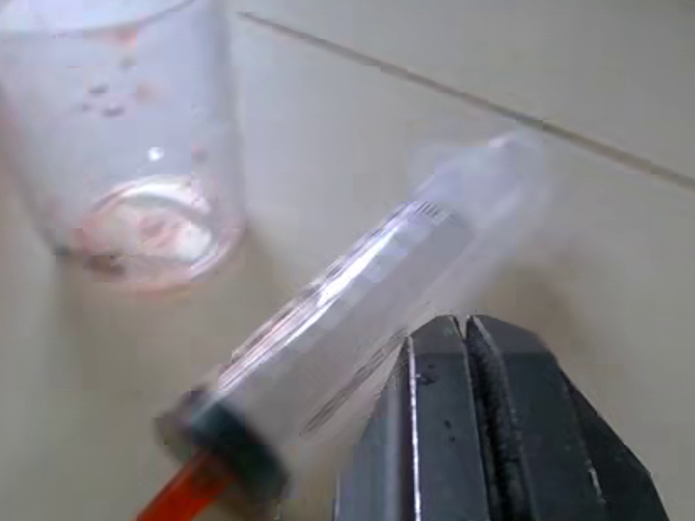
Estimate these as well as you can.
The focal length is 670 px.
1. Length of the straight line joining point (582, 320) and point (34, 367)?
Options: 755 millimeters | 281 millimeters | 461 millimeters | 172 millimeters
172 millimeters
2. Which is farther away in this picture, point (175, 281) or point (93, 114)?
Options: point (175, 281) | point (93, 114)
point (175, 281)
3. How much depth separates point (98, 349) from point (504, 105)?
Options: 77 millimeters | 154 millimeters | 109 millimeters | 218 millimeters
77 millimeters
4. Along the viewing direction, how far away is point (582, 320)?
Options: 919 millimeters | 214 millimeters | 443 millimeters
214 millimeters
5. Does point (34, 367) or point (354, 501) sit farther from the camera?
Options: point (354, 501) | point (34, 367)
point (34, 367)
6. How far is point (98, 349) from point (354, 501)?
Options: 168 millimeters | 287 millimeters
168 millimeters
